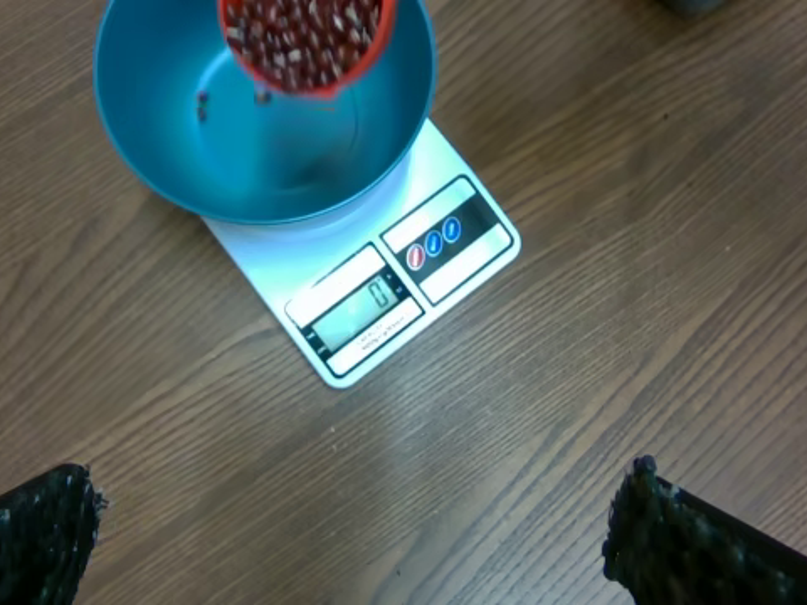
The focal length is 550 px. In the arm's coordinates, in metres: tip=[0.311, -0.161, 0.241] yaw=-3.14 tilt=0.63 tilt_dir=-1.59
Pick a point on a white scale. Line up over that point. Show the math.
White scale: pixel (358, 271)
Going straight down, the gripper lands at: (354, 428)
Error right in the image ≈ 0.001 m
Error up in the image ≈ 0.095 m
Image right, in the arm's axes = (cos(yaw), sin(yaw)) = (cos(-3.14), sin(-3.14)) = (-1.000, -0.002)
Image up, in the arm's axes = (-sin(yaw), cos(yaw)) = (0.002, -1.000)
Move = error right × image right + error up × image up = 0.001 × (-1.000, -0.002) + 0.095 × (0.002, -1.000) = (-0.001, -0.095) m
New position = tip + move = (0.311, -0.161) + (-0.001, -0.095) = (0.310, -0.256) m
Distance to move = √((-0.001)² + (-0.095)²) = 0.095 m
Lined up to begin with (within 0.02 m)? 0.095 ≥ 0.02, so no
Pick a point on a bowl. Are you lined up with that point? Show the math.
Bowl: pixel (254, 162)
Going straight down, the gripper lands at: (354, 428)
Error right in the image ≈ -0.064 m
Error up in the image ≈ 0.158 m
Image right, in the arm's axes = (cos(yaw), sin(yaw)) = (cos(-3.14), sin(-3.14)) = (-1.000, -0.002)
Image up, in the arm's axes = (-sin(yaw), cos(yaw)) = (0.002, -1.000)
Move = error right × image right + error up × image up = -0.064 × (-1.000, -0.002) + 0.158 × (0.002, -1.000) = (0.064, -0.158) m
New position = tip + move = (0.311, -0.161) + (0.064, -0.158) = (0.375, -0.319) m
Distance to move = √(0.064² + (-0.158)²) = 0.170 m
Lined up (within 0.02 m)? 0.170 ≥ 0.02, so no
